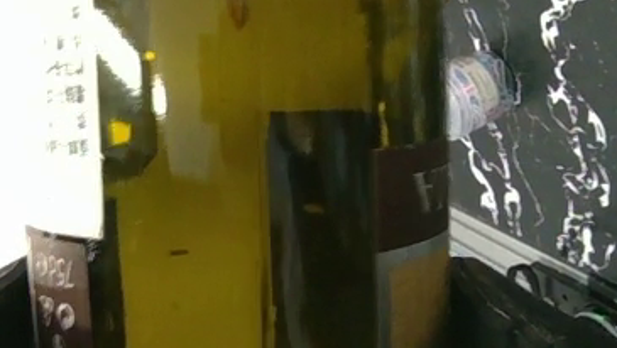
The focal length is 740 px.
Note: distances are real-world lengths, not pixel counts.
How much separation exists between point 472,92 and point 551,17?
0.285ft

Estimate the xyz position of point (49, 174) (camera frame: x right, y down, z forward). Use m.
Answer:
(-0.038, 0.000, 0.107)

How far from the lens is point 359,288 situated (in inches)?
4.26

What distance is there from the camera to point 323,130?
10.5 cm

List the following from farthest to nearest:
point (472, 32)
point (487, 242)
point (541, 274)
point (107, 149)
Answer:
point (487, 242)
point (541, 274)
point (472, 32)
point (107, 149)

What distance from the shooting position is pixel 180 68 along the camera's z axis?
0.331ft

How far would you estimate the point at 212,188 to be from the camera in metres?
0.103

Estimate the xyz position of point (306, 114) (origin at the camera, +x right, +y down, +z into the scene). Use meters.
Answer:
(0.000, -0.008, 0.104)

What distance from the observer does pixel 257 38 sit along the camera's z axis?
0.102 metres

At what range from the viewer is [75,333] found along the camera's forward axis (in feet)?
0.350

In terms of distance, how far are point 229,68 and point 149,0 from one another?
0.014 meters

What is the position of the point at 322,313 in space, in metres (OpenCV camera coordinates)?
(0.002, 0.020, 0.107)

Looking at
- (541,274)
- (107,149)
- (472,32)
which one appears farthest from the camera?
(541,274)

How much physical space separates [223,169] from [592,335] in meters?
0.056

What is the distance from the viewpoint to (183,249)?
0.104 metres

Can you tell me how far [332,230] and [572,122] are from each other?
1.521ft

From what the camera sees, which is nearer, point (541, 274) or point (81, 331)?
point (81, 331)

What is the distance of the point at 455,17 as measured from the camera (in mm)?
606

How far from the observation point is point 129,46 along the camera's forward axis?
3.95 inches

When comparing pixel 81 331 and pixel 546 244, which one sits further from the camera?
pixel 546 244

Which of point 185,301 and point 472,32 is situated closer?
point 185,301

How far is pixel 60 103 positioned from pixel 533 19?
0.467 metres

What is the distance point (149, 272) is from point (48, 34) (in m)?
0.037
